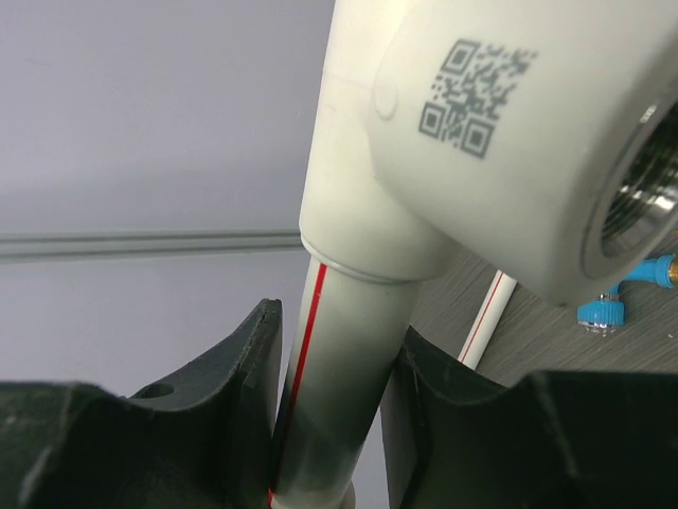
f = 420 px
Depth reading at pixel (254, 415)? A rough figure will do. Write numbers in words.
Nine centimetres.
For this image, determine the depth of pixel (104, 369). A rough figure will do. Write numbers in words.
Fifty-two centimetres.
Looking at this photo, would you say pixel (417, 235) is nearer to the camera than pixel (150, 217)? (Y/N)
Y.
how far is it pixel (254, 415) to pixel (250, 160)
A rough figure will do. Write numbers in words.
Fifty-seven centimetres.
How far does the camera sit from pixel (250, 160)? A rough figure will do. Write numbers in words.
Sixty-two centimetres.
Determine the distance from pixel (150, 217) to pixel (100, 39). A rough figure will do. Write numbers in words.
Twenty-six centimetres.
